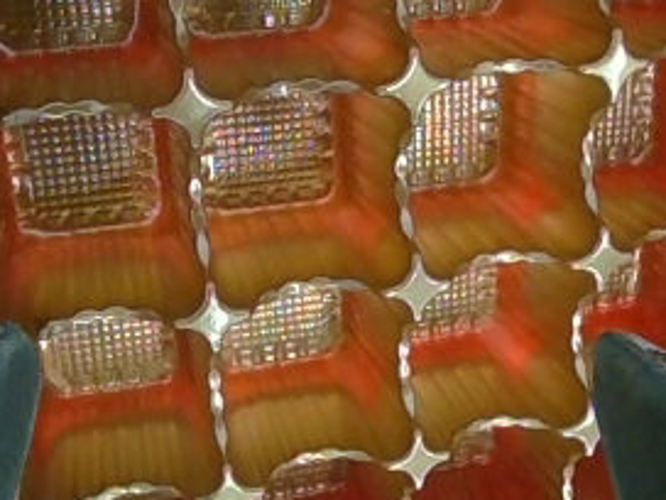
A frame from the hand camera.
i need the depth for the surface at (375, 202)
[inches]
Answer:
About 8.4in
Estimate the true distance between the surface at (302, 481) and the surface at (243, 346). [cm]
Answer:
About 4.5cm
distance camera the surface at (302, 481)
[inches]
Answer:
About 10.4in
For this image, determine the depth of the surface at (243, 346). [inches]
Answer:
About 9.7in
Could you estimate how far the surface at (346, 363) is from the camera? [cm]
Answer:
About 24.5cm
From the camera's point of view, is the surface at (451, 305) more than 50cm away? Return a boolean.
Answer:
False
